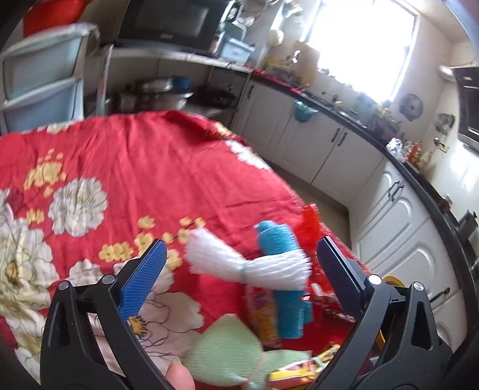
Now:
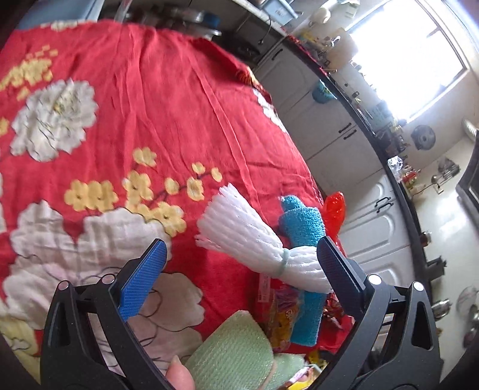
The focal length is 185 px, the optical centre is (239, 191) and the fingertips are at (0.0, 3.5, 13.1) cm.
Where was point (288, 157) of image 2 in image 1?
[265, 190]
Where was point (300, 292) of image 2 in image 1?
[267, 291]
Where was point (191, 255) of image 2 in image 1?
[188, 280]
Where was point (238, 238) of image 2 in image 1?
[206, 259]
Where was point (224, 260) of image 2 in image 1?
[214, 280]
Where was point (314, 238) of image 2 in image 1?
[281, 249]
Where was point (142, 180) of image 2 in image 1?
[147, 238]
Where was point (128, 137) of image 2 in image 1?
[132, 212]
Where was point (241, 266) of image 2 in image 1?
[228, 283]
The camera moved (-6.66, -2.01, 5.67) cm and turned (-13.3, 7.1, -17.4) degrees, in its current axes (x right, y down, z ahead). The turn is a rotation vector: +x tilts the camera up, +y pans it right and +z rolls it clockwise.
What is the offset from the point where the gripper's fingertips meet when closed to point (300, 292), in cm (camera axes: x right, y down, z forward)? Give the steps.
Match in image 1: (267, 291)
Lens distortion: too large to triangulate
Estimated depth ≈ 13.6 cm
Right of the camera ≈ 5.3 cm
Down from the camera ≈ 8.7 cm
From the fingertips = (right, down, depth) - fingertips = (5.3, 8.7, 13.6) - (0.0, 3.5, 13.1) = (5.3, 5.2, 0.5) cm
Between the fingers? no
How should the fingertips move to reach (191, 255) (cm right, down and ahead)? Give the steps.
Match in image 1: (188, 280)
Lens distortion: too large to triangulate
Estimated depth ≈ 14.2 cm
Right of the camera ≈ -4.0 cm
Down from the camera ≈ 5.3 cm
From the fingertips = (right, down, depth) - fingertips = (-4.0, 5.3, 14.2) - (0.0, 3.5, 13.1) = (-4.0, 1.8, 1.1) cm
Between the fingers? no
